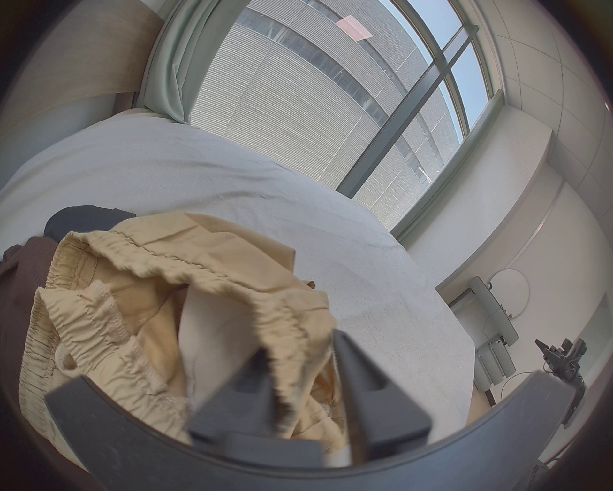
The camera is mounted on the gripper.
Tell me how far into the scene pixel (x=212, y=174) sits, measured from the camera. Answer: 38.7 centimeters.
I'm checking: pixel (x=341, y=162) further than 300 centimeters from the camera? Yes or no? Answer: No.
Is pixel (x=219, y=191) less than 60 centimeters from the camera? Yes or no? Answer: Yes.
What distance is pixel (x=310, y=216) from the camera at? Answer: 55.9 centimeters.
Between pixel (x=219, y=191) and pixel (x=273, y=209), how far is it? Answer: 14.7 centimeters.
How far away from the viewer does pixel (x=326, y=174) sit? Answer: 131.5 centimeters.
